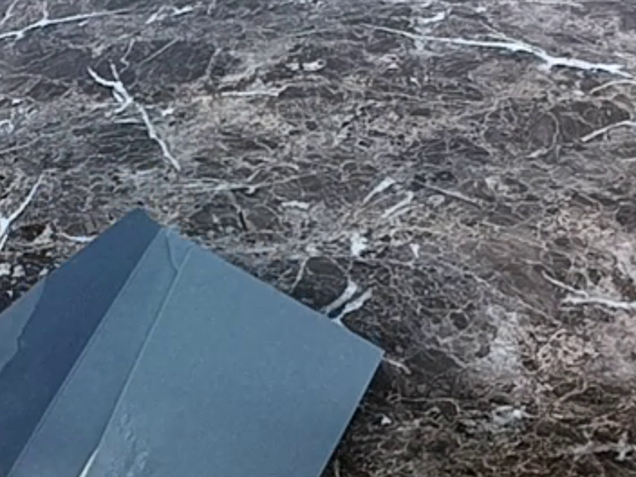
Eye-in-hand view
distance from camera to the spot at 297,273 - 32.7 cm.
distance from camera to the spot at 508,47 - 42.2 cm.
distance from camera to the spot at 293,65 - 43.8 cm.
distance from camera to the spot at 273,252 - 33.8 cm.
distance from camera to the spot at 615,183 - 33.7 cm.
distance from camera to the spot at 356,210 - 34.8 cm.
